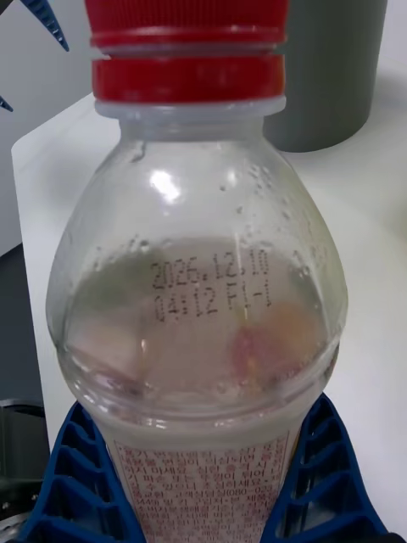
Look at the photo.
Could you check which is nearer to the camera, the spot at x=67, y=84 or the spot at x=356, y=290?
the spot at x=356, y=290
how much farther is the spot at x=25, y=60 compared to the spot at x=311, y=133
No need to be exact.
around 390 mm
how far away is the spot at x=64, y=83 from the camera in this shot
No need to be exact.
around 867 mm
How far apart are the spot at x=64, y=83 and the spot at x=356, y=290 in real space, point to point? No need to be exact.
around 910 mm
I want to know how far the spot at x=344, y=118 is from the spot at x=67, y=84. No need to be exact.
around 771 mm
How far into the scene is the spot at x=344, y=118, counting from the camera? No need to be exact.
around 403 mm
